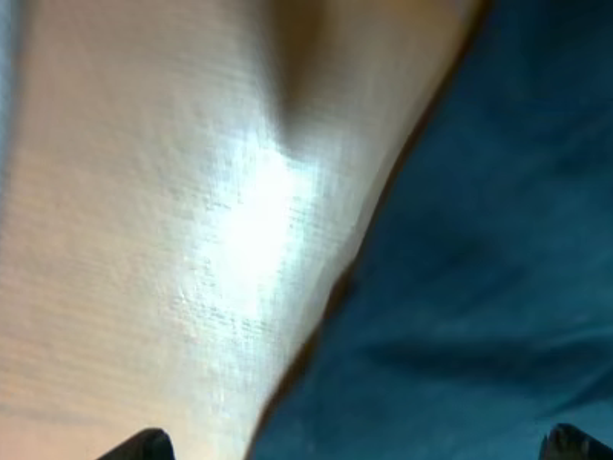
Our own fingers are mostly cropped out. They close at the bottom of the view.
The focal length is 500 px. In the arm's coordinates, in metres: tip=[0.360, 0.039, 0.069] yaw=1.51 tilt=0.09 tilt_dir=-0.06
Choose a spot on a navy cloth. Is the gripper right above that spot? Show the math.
Navy cloth: pixel (596, 281)
Where the gripper would land: (356, 255)
Gap right in the picture: about 0.081 m
Gap up in the picture: about -0.007 m
Picture right, in the arm's axes = (cos(yaw), sin(yaw)) = (cos(1.51), sin(1.51)) = (0.061, 0.998)
Picture up, in the arm's axes = (-sin(yaw), cos(yaw)) = (-0.998, 0.061)
Move = gap right * picture right + gap up * picture up = 0.081 * (0.061, 0.998) + (-0.007) * (-0.998, 0.061) = (0.012, 0.080) m
New position = tip + move = (0.360, 0.039) + (0.012, 0.080) = (0.372, 0.119) m
Length of the move = sqrt(0.012^2 + 0.080^2) = 0.081 m
Lined up (within 0.02 m)? 0.081 >= 0.02, so no
